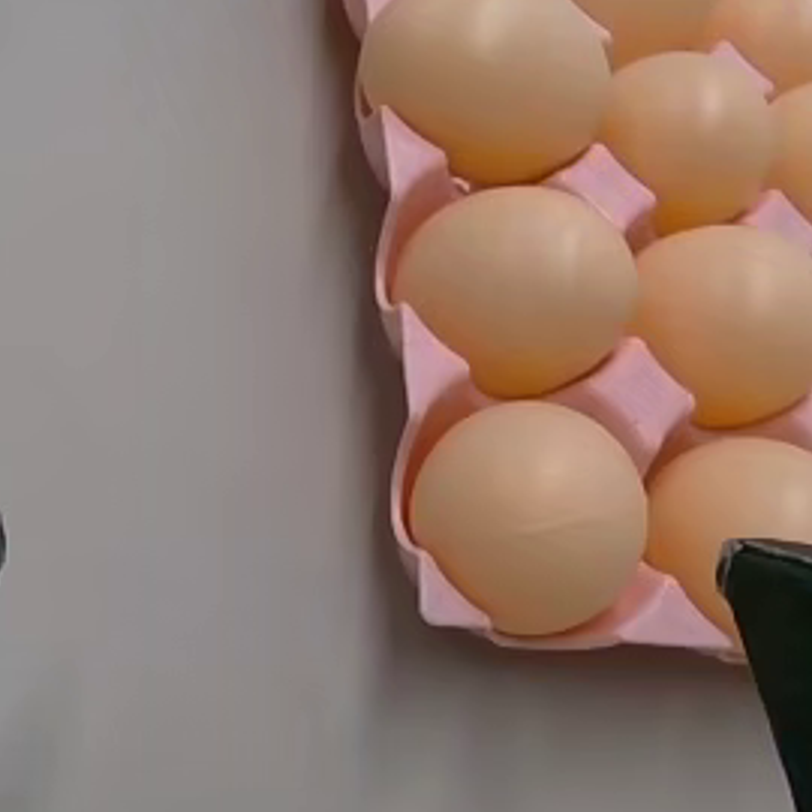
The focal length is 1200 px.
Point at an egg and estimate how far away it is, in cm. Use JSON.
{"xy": [524, 503], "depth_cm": 18.4}
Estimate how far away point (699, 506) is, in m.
0.204
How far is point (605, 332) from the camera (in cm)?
21.1
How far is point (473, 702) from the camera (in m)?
0.206
